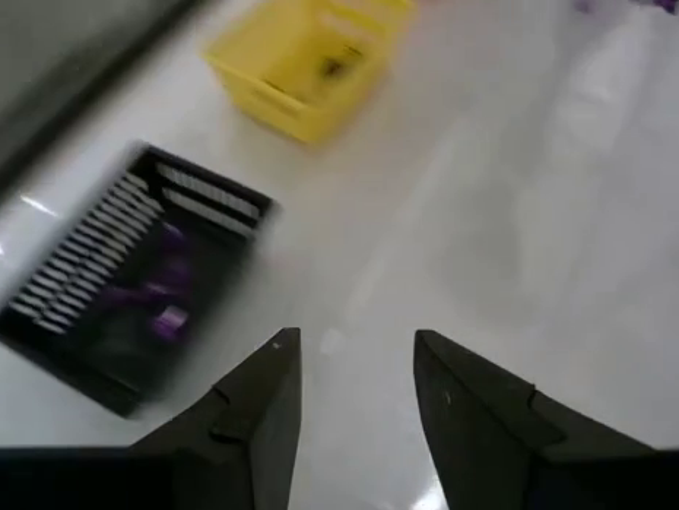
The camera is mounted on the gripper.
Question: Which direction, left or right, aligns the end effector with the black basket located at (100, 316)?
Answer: Left.

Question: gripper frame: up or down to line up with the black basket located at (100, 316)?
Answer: Down.

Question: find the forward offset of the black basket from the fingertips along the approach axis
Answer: 0.194 m.

